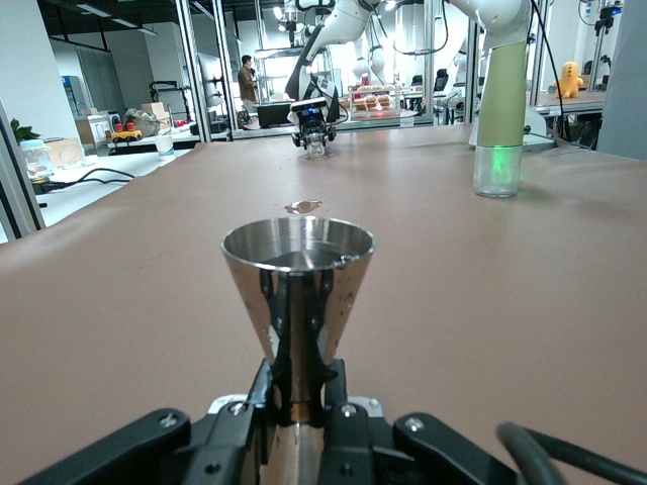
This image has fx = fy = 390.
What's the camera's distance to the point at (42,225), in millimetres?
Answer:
676
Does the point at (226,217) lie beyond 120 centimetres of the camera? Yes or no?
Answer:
no
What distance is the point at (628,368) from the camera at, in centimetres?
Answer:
26.3
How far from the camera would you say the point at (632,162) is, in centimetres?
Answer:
80.2
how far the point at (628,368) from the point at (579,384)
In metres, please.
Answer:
0.041
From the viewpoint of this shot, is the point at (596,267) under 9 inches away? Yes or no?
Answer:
no
